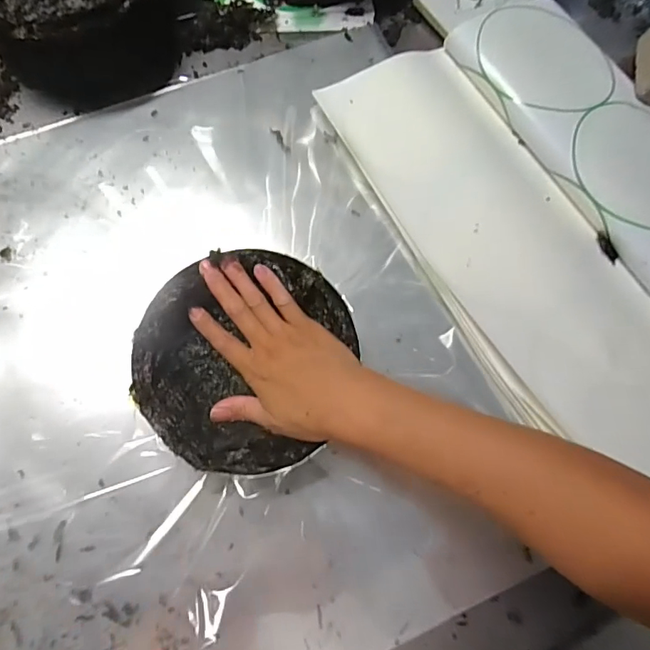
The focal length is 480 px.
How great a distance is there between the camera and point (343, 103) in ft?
1.673

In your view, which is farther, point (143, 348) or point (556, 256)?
point (556, 256)

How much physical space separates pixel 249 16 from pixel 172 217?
270 millimetres

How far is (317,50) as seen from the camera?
54.1 cm

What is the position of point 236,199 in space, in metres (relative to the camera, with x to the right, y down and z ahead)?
(-0.093, -0.132, 0.479)

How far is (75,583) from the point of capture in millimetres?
388

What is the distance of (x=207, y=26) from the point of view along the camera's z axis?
0.517 m

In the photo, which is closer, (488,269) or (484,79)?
(488,269)

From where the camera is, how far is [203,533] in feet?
1.343

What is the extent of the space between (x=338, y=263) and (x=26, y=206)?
328 millimetres

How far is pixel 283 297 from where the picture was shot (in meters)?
0.408

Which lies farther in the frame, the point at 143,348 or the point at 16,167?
the point at 16,167

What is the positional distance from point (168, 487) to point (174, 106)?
395 mm

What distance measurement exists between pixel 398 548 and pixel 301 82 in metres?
0.468

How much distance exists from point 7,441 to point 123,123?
0.340 metres

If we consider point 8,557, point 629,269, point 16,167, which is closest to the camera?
point 8,557

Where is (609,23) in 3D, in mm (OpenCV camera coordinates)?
(361, -390, 626)

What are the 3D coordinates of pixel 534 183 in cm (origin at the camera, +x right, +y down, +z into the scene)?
(22.0, -15.5, 52.8)

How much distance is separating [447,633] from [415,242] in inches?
12.96

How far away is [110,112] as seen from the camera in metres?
0.485

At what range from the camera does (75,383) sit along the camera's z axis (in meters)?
0.419

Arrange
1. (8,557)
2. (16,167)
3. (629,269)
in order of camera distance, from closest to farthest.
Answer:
(8,557)
(16,167)
(629,269)

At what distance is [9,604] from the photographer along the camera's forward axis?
378 millimetres
